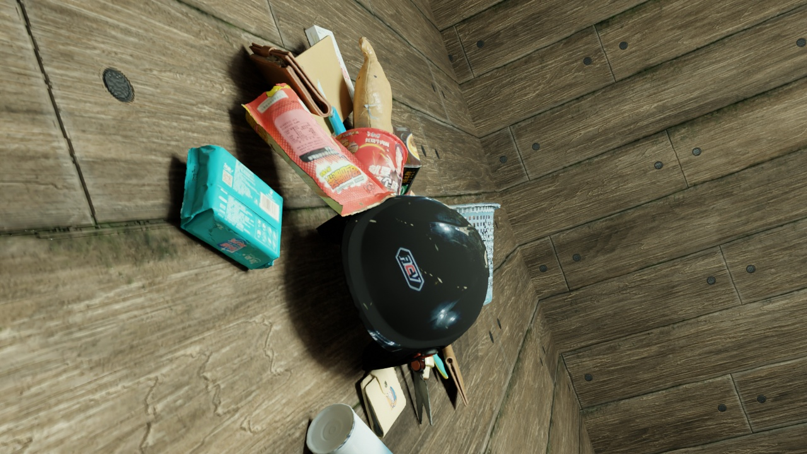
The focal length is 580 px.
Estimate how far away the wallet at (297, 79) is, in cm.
83.0
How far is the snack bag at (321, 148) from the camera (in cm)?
75.9
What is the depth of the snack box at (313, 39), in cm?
114.6
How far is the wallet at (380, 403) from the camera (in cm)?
85.6
